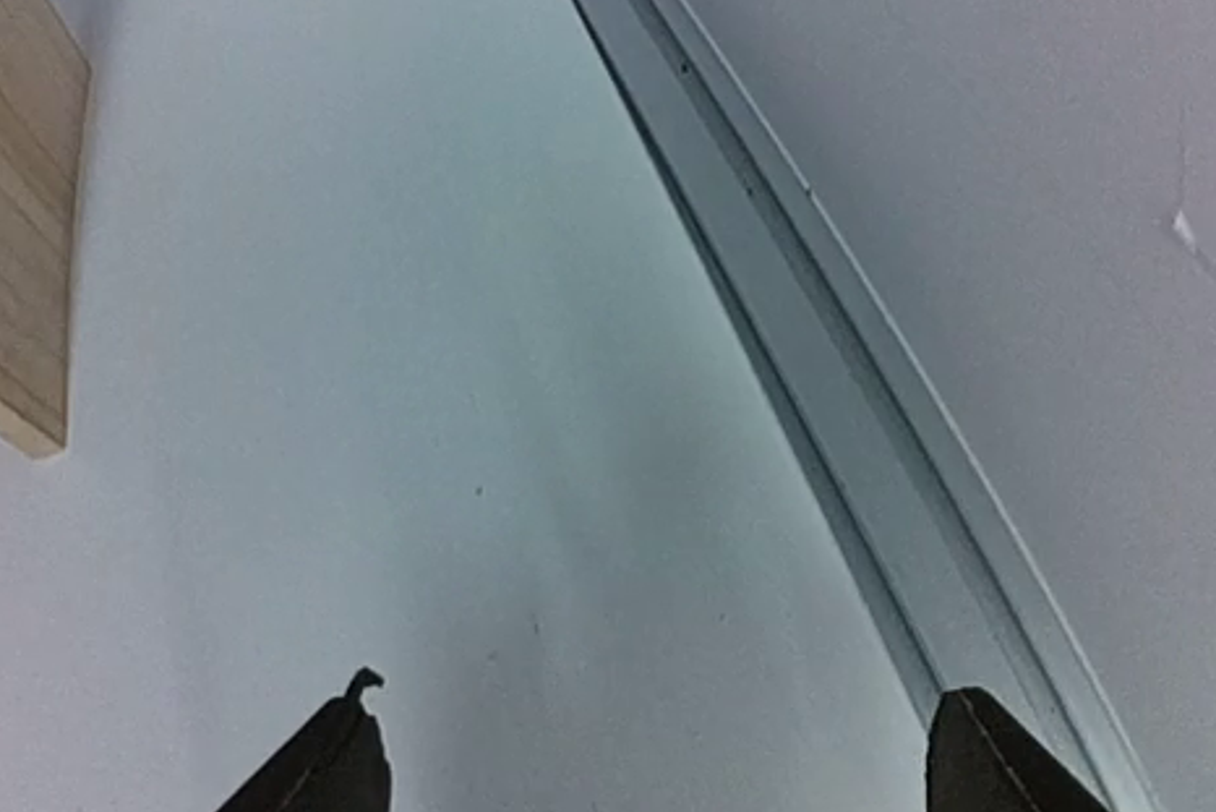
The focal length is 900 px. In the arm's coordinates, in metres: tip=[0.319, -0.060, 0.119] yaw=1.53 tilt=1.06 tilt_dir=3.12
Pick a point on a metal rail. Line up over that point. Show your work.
Metal rail: pixel (812, 265)
Spot straight below the gripper: (682, 792)
Gap right in the image ≈ 0.047 m
Gap up in the image ≈ 0.159 m
Image right, in the arm's axes = (cos(yaw), sin(yaw)) = (cos(1.53), sin(1.53)) = (0.041, 0.999)
Image up, in the arm's axes = (-sin(yaw), cos(yaw)) = (-0.999, 0.041)
Move = gap right × image right + gap up × image up = 0.047 × (0.041, 0.999) + 0.159 × (-0.999, 0.041) = (-0.157, 0.053) m
Goal = tip + move = (0.319, -0.060) + (-0.157, 0.053) = (0.162, -0.007) m
Length of the move = √((-0.157)² + 0.053²) = 0.166 m
Lined up before moving (within 0.02 m)? 0.166 ≥ 0.02, so no
